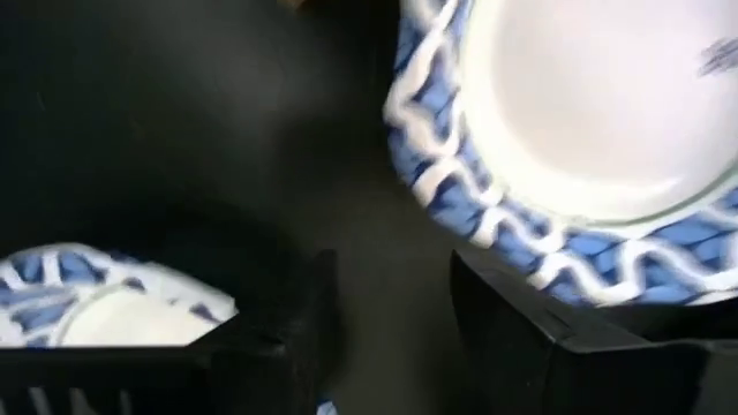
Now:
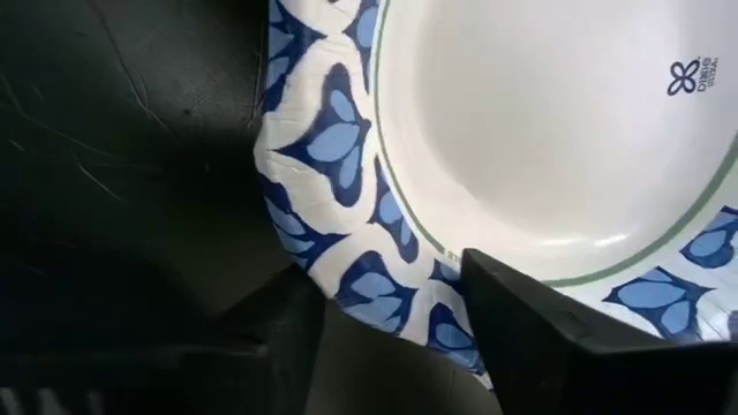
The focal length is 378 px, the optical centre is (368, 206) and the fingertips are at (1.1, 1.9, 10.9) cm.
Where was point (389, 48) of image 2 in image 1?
[474, 44]
